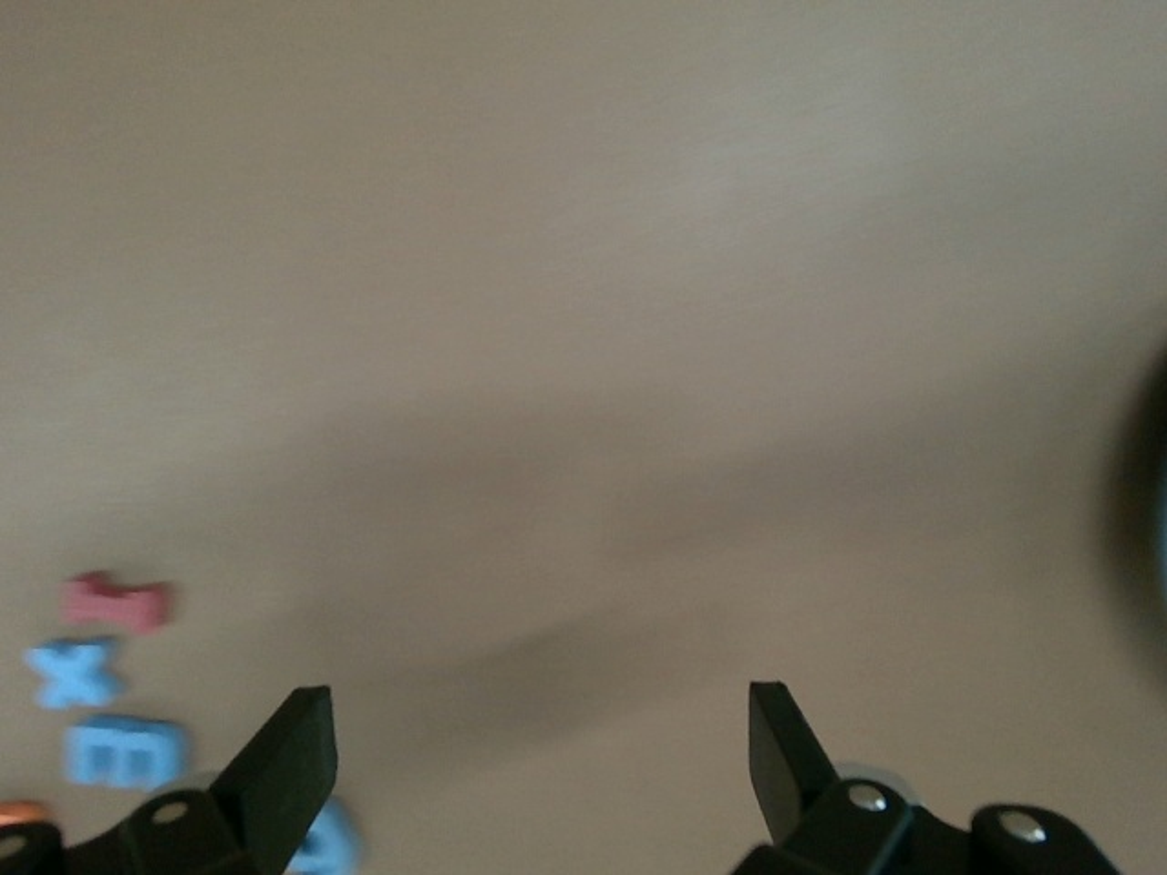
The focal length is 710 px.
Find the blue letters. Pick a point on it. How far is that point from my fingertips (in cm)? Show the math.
Where the fingertips would meet: pixel (541, 697), depth ≈ 16.4 cm
Blue letters: pixel (123, 748), depth ≈ 25.8 cm
Forward = object depth - fingertip depth = 25.8 - 16.4 = 9.4 cm
Right of the fingertips ≈ -16.1 cm
Down from the fingertips ≈ 5.4 cm
Straight-line distance = √(forward² + right² + down²) = √(9.4² + (-16.1)² + 5.4²) = 19.4 cm
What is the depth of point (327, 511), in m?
0.251
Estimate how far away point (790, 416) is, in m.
0.246
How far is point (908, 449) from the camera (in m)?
0.247
